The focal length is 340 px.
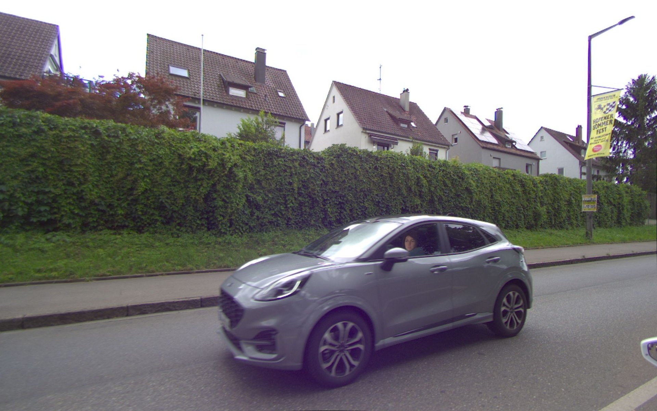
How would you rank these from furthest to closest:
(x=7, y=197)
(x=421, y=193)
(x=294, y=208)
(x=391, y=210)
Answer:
(x=421, y=193), (x=391, y=210), (x=294, y=208), (x=7, y=197)

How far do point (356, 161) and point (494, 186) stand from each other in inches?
335

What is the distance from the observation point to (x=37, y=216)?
27.4 feet

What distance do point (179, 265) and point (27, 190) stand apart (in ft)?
13.7

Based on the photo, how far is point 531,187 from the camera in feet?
61.7

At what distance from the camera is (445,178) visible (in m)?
15.3

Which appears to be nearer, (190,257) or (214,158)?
(190,257)

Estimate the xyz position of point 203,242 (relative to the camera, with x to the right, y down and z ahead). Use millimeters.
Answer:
(-3576, 936, 9480)

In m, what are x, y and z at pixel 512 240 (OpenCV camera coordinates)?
(2.49, 0.43, 4.63)

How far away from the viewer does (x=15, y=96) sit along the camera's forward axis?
36.4 ft

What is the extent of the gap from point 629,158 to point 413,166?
31072mm

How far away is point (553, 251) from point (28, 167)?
55.5 feet

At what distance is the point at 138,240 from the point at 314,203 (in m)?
5.62

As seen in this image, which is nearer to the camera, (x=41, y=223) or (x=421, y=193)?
(x=41, y=223)

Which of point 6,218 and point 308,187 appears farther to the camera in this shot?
point 308,187

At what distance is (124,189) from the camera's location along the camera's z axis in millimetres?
9291

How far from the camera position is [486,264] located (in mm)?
4161

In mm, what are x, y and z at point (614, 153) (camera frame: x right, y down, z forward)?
(29400, -5395, 34956)

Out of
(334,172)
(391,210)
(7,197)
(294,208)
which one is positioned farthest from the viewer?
(391,210)

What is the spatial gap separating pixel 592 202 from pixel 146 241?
835 inches

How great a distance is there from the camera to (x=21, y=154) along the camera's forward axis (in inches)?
326

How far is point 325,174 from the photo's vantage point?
1244 cm

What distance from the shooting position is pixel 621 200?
24.9m
